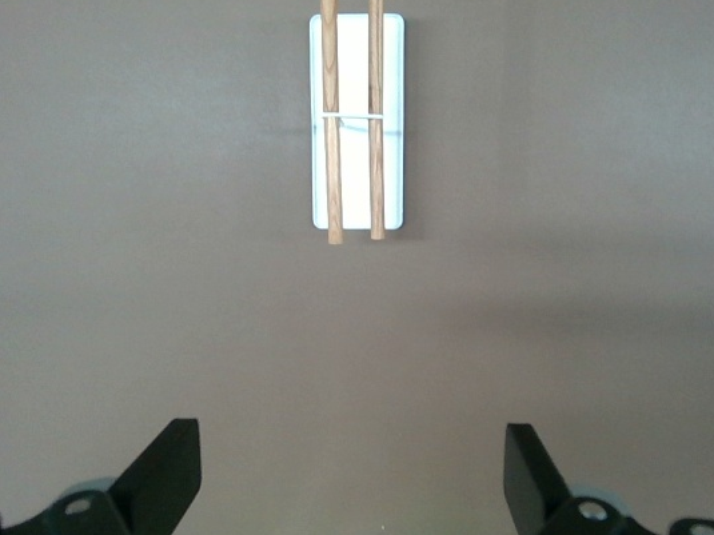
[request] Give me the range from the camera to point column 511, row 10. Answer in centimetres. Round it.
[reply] 56 cm
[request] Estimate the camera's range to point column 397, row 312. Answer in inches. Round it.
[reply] 25 in
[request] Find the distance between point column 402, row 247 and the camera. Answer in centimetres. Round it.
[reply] 62 cm
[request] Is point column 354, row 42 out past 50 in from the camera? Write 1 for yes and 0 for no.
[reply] 0
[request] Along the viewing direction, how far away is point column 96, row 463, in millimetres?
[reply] 707 mm
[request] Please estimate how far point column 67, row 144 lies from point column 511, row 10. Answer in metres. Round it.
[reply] 0.54 m
